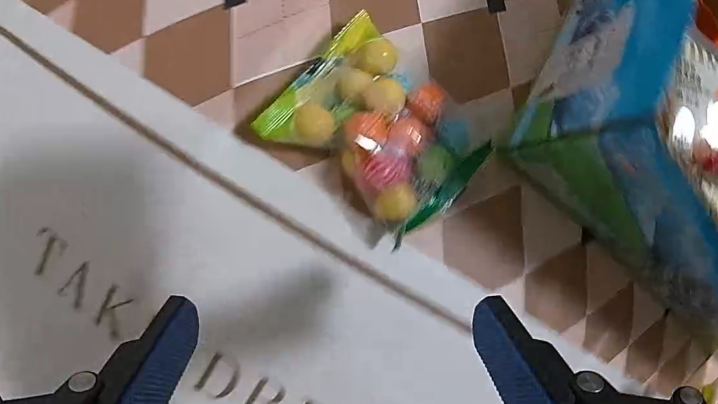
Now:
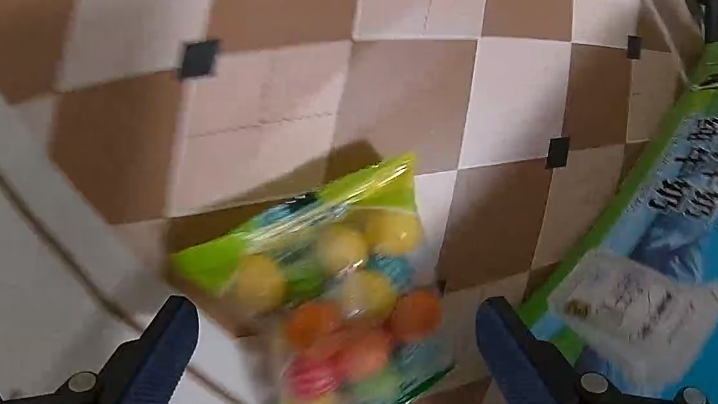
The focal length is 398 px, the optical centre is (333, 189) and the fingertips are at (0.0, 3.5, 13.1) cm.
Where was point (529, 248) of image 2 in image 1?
[502, 66]
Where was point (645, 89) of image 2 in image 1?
out of view
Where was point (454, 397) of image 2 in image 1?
[489, 211]
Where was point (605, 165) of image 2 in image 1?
[542, 7]
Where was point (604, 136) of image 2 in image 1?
out of view
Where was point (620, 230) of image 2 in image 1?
[563, 34]
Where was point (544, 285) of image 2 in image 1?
[529, 96]
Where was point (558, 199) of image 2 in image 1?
[511, 33]
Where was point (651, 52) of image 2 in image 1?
out of view
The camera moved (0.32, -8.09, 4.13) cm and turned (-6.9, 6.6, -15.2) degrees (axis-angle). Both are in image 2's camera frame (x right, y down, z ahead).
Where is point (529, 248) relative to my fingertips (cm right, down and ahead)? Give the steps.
In image 1: (502, 66)
Lens distortion: too large to triangulate
Depth by eye ~ 13.7 cm
Right of the camera ~ 7.4 cm
Down from the camera ~ 2.3 cm
From the fingertips = (right, down, depth) - fingertips = (7.4, 2.3, 13.7) - (0.0, 3.5, 13.1) = (7.4, -1.2, 0.6) cm
Between the fingers? no
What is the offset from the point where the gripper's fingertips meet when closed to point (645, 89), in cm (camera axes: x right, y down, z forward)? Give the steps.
In image 1: out of view, so can't triangulate
Depth by eye ~ 14.3 cm
Right of the camera ~ 15.0 cm
Down from the camera ~ -4.8 cm
From the fingertips = (right, down, depth) - fingertips = (15.0, -4.8, 14.3) - (0.0, 3.5, 13.1) = (15.0, -8.3, 1.2) cm
Between the fingers? no
